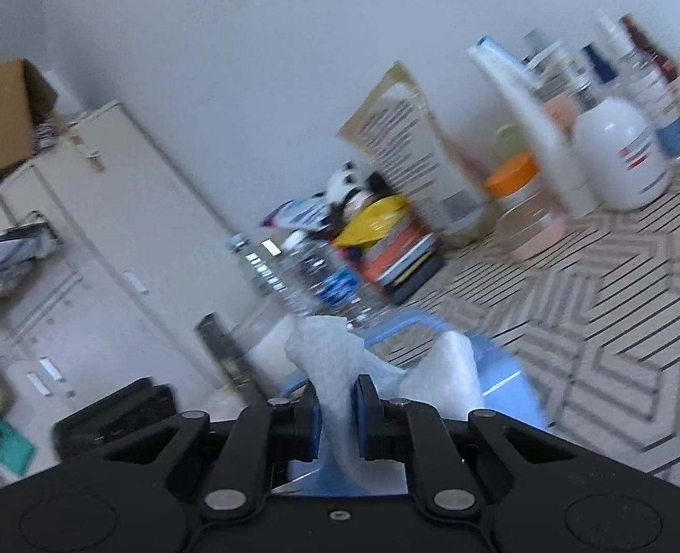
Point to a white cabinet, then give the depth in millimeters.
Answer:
[100, 262], 968 millimeters

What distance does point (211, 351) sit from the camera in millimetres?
472

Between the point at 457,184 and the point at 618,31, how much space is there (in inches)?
9.67

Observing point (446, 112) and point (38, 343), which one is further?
point (38, 343)

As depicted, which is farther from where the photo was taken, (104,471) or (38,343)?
(38,343)

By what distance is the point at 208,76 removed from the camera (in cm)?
75.7

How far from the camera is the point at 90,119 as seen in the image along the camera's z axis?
1035 mm

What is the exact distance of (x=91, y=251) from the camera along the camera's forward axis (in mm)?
962

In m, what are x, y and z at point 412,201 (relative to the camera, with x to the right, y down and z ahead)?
(0.092, -0.097, 0.483)

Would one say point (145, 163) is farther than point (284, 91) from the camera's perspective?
Yes

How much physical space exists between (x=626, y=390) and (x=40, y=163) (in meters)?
1.395

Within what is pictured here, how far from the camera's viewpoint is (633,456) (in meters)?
0.113

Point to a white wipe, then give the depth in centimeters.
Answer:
[339, 382], 12.3 centimeters

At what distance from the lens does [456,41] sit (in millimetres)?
417

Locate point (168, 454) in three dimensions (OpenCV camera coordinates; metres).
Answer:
(-0.035, 0.035, 0.066)

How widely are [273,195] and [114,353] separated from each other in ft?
2.032

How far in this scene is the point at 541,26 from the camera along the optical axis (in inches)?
12.95

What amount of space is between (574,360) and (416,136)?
305 mm

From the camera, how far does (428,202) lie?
0.453 meters
